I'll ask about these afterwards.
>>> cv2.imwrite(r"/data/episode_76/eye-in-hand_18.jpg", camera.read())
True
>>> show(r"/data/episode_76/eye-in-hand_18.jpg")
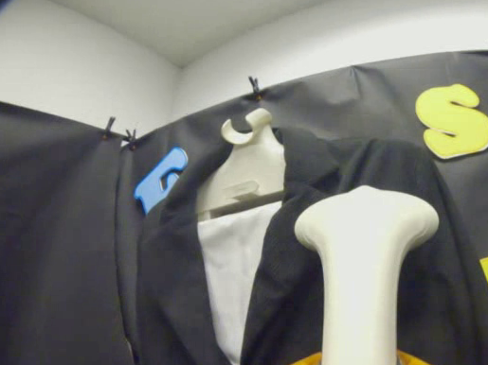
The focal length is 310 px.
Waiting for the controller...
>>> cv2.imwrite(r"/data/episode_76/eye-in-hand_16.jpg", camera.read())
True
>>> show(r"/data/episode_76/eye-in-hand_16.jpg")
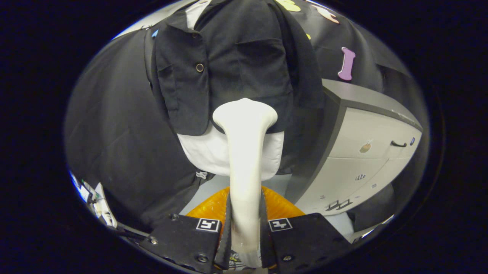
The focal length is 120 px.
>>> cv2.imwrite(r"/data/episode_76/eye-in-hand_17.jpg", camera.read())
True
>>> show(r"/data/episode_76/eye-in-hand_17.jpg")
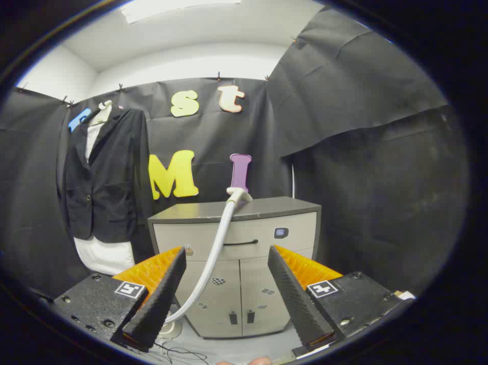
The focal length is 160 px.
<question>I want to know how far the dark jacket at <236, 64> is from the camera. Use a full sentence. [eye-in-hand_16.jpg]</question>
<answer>The estimated depth of the dark jacket at <236, 64> from the camera is 22.2 cm.</answer>
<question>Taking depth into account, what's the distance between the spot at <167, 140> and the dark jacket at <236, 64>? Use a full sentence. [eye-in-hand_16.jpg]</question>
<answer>The Euclidean distance from the spot at <167, 140> to the dark jacket at <236, 64> measures 101.8 cm.</answer>
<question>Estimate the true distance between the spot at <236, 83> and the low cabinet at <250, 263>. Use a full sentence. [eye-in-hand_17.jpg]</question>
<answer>The 3D distance between the spot at <236, 83> and the low cabinet at <250, 263> comes to 129.4 cm.</answer>
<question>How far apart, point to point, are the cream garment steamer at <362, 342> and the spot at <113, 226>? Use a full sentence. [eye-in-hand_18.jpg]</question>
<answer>Measured point to point, the cream garment steamer at <362, 342> and the spot at <113, 226> are 105.0 cm apart.</answer>
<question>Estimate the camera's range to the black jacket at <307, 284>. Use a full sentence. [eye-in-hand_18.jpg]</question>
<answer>Along the camera's viewing axis, the black jacket at <307, 284> is 24.0 cm out.</answer>
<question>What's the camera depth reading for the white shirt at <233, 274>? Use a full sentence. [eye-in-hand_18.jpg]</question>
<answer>Judging by eye, the white shirt at <233, 274> is 30.3 cm from the camera.</answer>
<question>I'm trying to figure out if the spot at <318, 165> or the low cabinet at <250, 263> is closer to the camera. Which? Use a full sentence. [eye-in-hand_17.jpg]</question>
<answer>From the camera's viewpoint, the closer of the spot at <318, 165> and the low cabinet at <250, 263> is the low cabinet at <250, 263>.</answer>
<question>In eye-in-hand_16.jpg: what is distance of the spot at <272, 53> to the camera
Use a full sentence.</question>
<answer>Looking through the camera, the spot at <272, 53> is about 19.3 cm away.</answer>
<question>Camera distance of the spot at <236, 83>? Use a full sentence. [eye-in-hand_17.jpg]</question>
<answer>The spot at <236, 83> lies at roughly 102.4 cm from the camera.</answer>
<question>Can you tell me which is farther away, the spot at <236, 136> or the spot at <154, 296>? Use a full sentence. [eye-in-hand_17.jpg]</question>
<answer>Of the spot at <236, 136> and the spot at <154, 296>, the one sitting further away is the spot at <236, 136>.</answer>
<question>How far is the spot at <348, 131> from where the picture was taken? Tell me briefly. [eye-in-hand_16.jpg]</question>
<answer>The scene depth at the spot at <348, 131> is 21.1 cm.</answer>
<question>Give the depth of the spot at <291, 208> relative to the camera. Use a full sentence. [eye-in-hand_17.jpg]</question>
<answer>Along the camera's viewing axis, the spot at <291, 208> is 48.7 cm out.</answer>
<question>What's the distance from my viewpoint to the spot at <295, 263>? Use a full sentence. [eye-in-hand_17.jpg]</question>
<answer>From where the picture was taken, the spot at <295, 263> is about 11.2 cm away.</answer>
